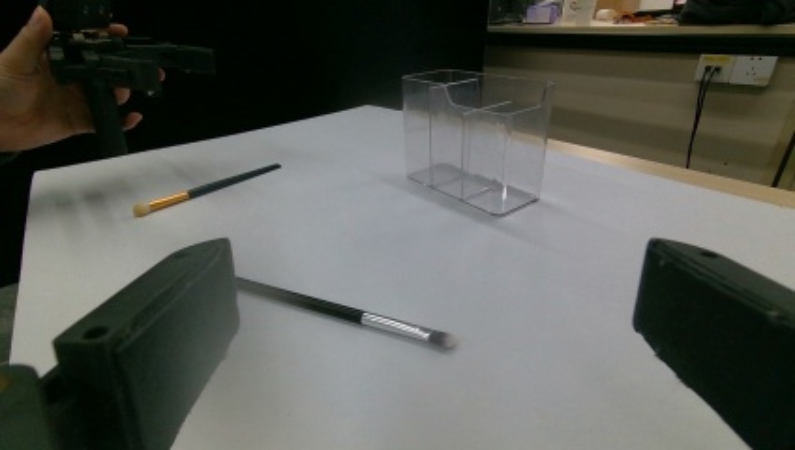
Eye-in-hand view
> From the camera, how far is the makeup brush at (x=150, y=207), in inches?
14.6 inches
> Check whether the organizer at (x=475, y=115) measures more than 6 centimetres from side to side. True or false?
true
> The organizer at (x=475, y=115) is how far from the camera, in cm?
31.4 centimetres
